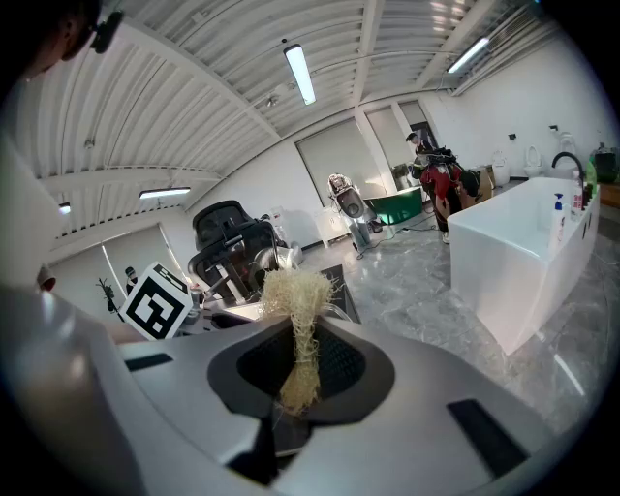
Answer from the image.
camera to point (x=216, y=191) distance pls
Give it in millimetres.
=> Approximately 3704 mm
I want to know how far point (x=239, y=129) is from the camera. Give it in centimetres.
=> Approximately 224.9 cm
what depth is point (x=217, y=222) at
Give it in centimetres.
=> Approximately 66.5 cm
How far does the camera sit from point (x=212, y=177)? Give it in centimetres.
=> Approximately 323.6 cm
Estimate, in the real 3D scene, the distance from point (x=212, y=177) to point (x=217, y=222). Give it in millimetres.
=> Approximately 3666 mm
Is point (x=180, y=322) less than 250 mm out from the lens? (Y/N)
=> Y
